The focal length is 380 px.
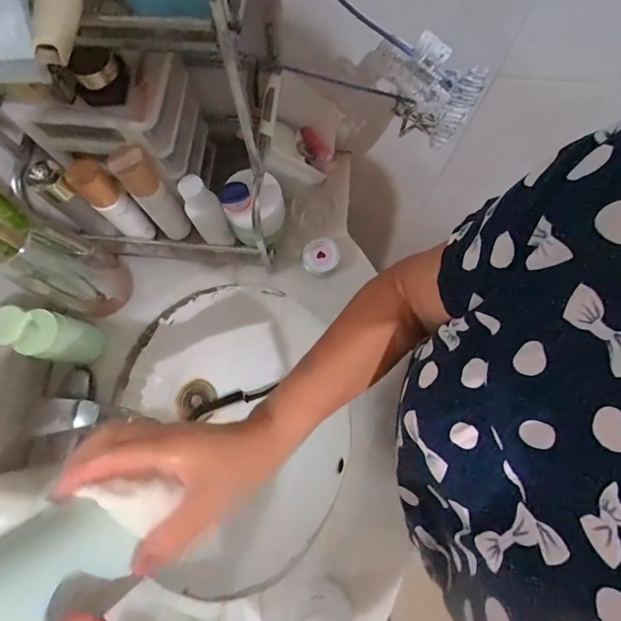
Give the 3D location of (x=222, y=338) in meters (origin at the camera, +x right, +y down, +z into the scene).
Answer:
(-0.164, 0.050, 0.716)

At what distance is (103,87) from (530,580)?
0.536 metres

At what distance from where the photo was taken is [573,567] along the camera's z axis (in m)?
0.235

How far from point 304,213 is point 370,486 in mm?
380

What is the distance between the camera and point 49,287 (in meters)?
0.457

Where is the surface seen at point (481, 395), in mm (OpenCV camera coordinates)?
(117, 58, 270)

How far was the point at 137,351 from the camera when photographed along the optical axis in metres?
0.599

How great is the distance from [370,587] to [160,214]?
54.3cm

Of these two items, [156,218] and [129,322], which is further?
[129,322]

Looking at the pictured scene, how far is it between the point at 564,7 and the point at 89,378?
733mm

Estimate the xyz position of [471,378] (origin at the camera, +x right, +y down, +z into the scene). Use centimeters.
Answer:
(11.3, 4.7, 27.6)

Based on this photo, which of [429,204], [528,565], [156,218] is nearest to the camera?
[528,565]

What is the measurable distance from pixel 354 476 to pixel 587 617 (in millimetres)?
316

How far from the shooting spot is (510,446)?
0.264m

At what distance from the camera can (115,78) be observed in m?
0.364

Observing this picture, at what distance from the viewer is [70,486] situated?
0.810ft

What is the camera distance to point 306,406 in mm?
335

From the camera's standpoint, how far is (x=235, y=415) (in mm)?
689

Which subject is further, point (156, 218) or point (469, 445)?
point (156, 218)

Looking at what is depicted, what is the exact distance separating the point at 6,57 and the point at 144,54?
11.4 centimetres

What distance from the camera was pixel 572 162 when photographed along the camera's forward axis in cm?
21.5

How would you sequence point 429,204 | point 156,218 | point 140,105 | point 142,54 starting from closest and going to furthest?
1. point 142,54
2. point 140,105
3. point 156,218
4. point 429,204

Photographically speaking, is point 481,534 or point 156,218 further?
point 156,218
